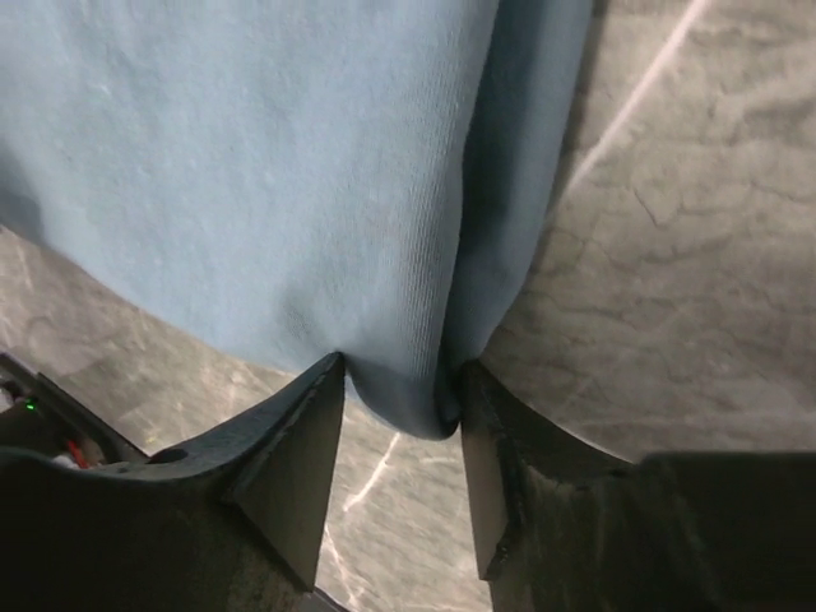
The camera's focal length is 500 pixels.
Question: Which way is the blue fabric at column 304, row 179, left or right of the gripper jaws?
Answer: Left

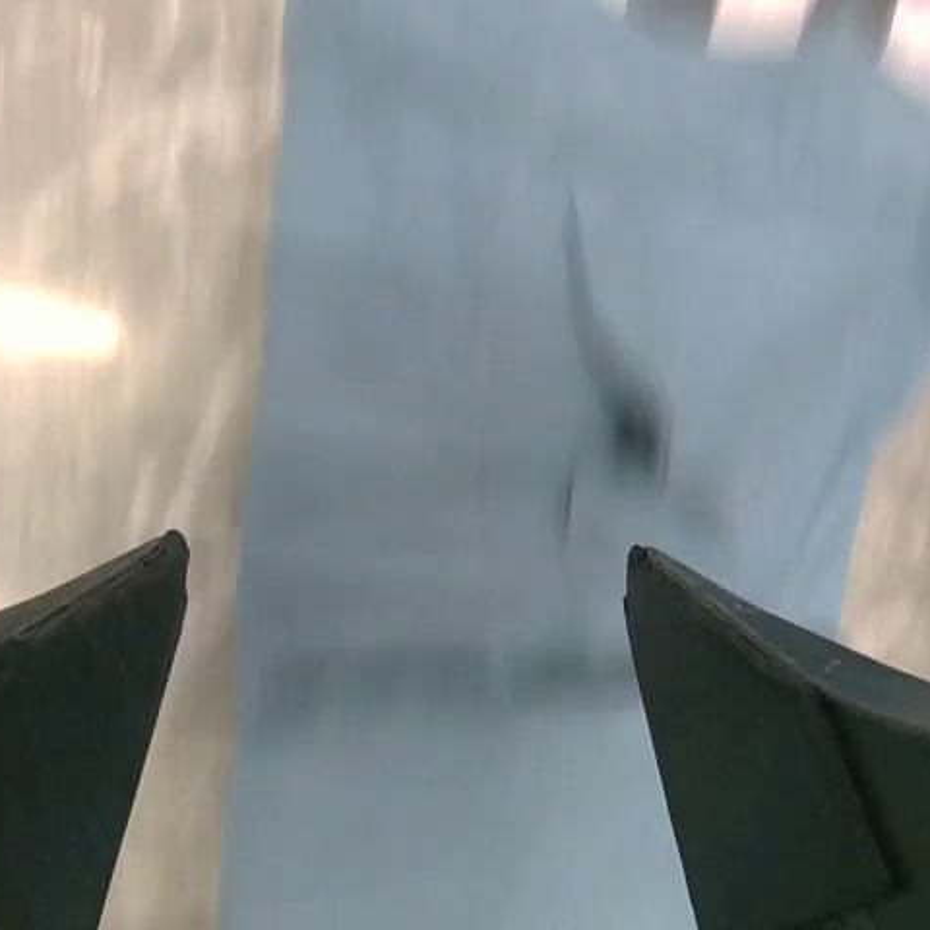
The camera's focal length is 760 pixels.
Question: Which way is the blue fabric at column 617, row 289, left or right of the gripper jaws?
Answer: Right

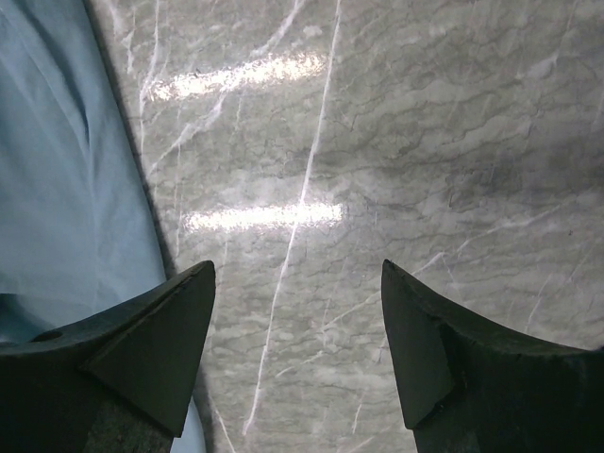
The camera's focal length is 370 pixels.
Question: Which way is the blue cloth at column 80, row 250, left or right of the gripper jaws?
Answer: Left

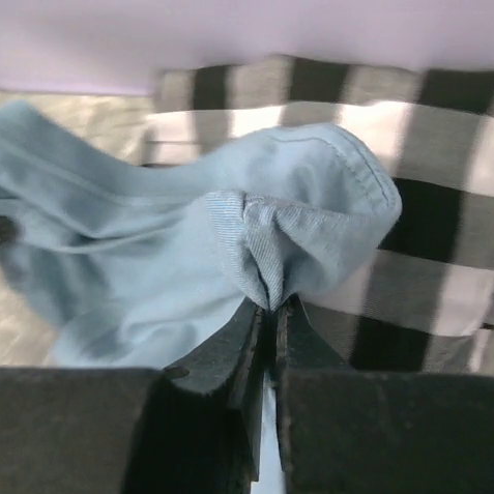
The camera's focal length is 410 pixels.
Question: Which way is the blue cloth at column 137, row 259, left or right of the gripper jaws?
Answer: Left

